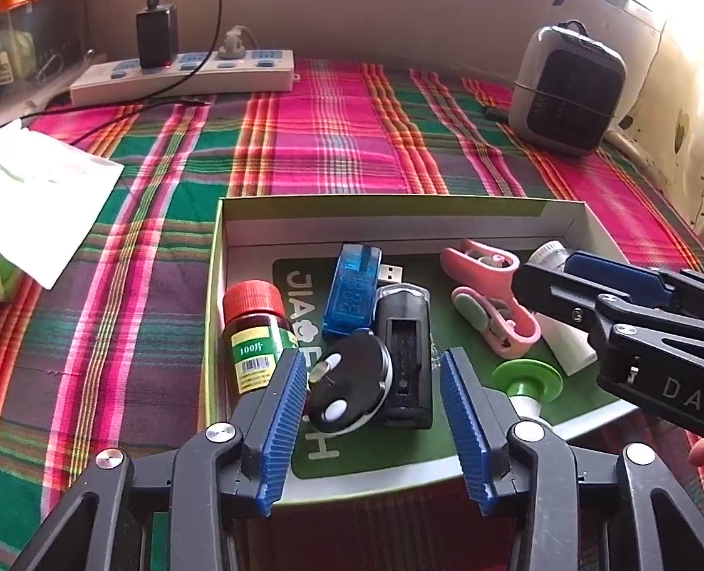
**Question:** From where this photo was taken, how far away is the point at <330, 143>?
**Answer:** 11.7 inches

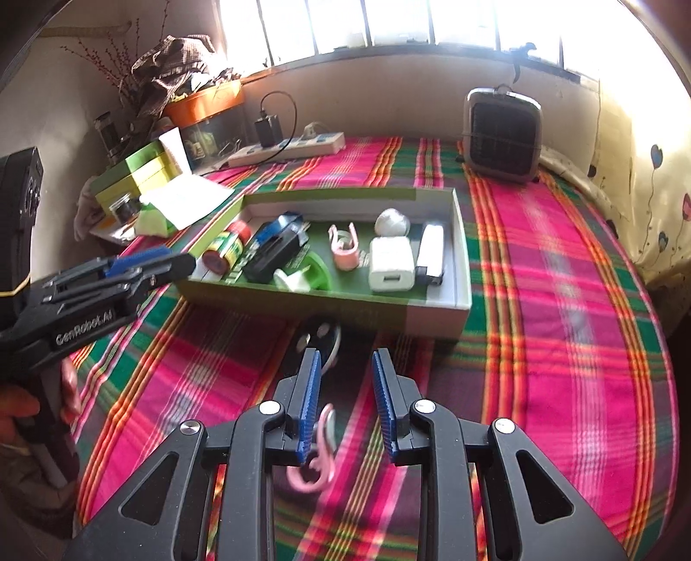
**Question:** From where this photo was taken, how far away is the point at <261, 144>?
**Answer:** 19.3 inches

